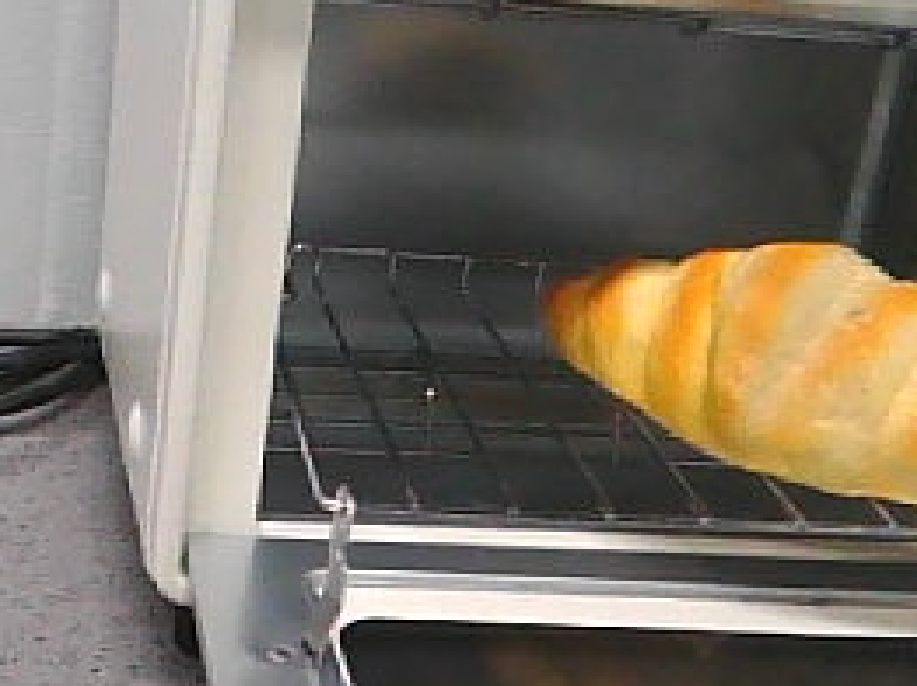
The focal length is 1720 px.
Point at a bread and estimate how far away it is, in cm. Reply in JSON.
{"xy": [824, 372], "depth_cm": 40.4}
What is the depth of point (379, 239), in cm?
61.1
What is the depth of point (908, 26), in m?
0.416
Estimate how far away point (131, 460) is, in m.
0.482
